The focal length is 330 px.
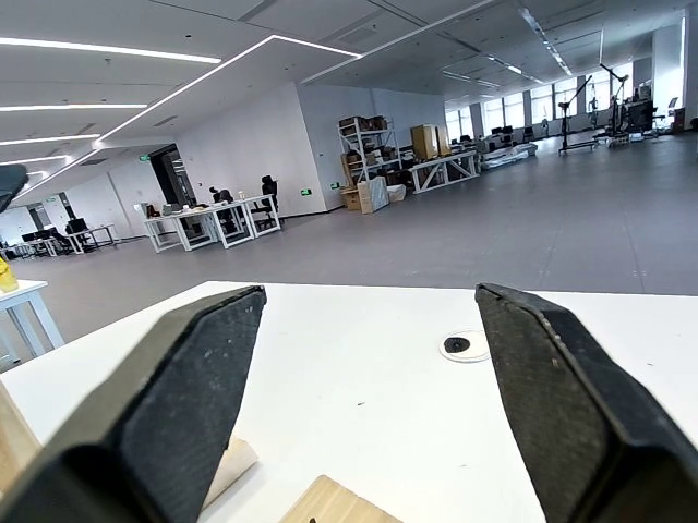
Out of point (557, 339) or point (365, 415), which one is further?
point (365, 415)

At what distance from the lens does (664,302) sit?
334 millimetres

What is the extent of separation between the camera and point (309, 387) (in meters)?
0.337

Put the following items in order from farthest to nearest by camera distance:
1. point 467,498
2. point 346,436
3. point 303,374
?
point 303,374
point 346,436
point 467,498

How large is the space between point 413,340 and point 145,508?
0.336m

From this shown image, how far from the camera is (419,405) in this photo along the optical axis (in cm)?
28.0

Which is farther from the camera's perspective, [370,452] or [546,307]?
[370,452]

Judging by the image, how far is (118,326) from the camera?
2.182ft

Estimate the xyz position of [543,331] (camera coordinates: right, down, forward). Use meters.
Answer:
(0.036, 0.011, 0.066)

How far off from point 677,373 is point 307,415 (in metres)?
0.298

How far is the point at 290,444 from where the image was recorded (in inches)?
10.70

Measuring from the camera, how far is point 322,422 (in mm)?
287

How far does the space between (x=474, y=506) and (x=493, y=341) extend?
15.8 centimetres

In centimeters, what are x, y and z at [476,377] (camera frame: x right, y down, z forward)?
(10.1, 8.9, 29.5)

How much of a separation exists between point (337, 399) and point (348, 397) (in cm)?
1.0

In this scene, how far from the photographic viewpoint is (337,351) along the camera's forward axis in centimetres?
39.0

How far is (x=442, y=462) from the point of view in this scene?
0.226 m

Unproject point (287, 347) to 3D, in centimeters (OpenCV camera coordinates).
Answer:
(-9.7, 9.0, 42.7)

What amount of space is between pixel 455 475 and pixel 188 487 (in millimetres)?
199

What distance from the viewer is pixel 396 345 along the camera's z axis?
37.2 cm

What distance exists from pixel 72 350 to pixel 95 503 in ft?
2.451

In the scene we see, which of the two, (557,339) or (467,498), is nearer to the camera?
(557,339)

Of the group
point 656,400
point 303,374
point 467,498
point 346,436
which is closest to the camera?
point 656,400
